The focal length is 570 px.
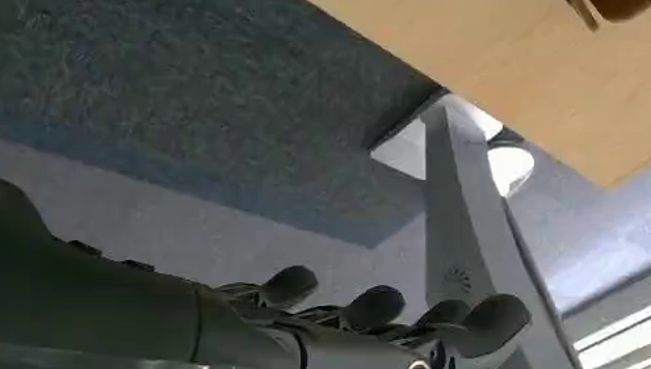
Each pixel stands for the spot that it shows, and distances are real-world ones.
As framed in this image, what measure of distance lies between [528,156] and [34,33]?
1.48 meters

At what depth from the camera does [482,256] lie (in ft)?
4.31

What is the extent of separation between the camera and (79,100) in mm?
1363

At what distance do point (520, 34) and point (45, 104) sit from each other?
122.8 centimetres

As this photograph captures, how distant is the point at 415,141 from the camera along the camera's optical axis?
1645mm

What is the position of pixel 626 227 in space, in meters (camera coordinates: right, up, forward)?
(1.434, -0.207, 2.577)

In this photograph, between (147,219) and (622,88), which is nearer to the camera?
(622,88)

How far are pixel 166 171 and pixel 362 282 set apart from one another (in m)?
1.08

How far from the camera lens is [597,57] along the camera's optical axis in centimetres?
44.9

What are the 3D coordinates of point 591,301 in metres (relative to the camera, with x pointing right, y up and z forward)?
(1.622, -0.714, 3.333)

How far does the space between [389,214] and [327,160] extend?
0.41 metres

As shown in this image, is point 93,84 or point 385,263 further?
point 385,263

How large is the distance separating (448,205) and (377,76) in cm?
38.0

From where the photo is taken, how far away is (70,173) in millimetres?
1557

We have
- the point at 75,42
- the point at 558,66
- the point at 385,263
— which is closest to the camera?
the point at 558,66

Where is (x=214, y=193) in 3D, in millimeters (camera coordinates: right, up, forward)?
(-325, -27, 1738)

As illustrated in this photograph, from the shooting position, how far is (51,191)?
1.60m

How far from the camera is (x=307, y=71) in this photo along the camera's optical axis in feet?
4.62

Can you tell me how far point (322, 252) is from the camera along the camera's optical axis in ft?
7.00

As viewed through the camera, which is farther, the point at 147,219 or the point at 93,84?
the point at 147,219

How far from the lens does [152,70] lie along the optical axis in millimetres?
1328

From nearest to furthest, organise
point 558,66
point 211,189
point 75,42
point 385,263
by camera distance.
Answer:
point 558,66
point 75,42
point 211,189
point 385,263

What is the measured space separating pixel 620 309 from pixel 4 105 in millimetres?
3284
